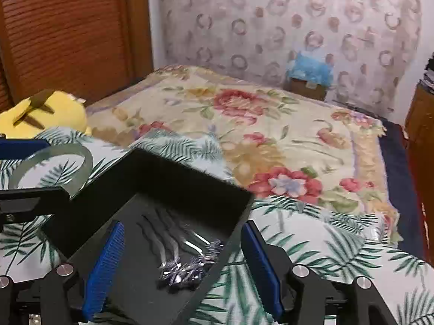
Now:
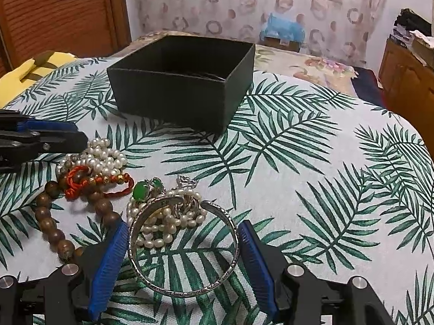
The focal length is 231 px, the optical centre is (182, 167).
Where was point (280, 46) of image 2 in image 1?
[306, 91]
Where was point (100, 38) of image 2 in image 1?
[114, 68]
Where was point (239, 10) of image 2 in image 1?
[267, 45]
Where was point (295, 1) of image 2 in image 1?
[325, 39]
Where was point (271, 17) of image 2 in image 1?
[300, 55]
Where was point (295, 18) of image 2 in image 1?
[324, 58]
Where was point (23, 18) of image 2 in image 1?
[28, 44]
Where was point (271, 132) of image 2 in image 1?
out of view
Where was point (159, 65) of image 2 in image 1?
[123, 192]
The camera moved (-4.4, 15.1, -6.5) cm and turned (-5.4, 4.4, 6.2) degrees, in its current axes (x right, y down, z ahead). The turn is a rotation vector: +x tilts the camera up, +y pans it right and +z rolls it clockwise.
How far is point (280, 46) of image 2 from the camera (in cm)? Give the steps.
Same point in image 1: (306, 91)
Lens distortion: too large to triangulate
Depth ≈ 150.4 cm
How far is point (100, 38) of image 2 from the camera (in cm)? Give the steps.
Same point in image 1: (114, 68)
Lens distortion: too large to triangulate
Depth ≈ 112.7 cm
